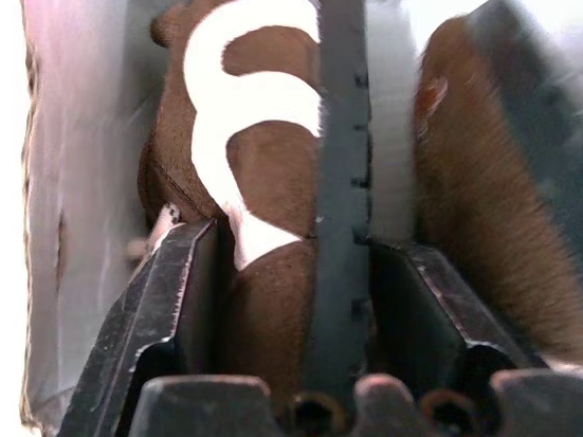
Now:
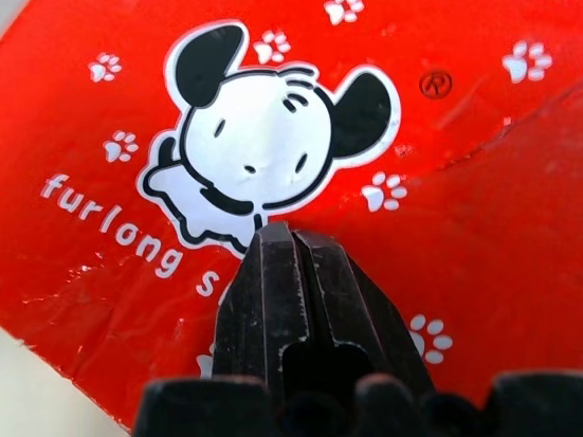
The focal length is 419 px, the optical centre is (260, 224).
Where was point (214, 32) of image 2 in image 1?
out of view
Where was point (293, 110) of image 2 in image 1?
out of view
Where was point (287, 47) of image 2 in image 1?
out of view
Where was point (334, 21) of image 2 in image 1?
out of view
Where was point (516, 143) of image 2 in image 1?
out of view
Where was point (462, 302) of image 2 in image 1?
out of view
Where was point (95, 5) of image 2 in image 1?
out of view
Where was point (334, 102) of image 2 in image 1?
out of view
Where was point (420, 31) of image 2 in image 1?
out of view
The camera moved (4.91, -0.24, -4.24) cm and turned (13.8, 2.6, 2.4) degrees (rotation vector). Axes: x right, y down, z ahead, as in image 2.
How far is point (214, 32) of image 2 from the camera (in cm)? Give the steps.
Same point in image 1: out of view, so can't triangulate
Depth by eye ≈ 13.1 cm
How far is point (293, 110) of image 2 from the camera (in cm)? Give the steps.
Same point in image 1: out of view, so can't triangulate
Depth by eye ≈ 11.8 cm
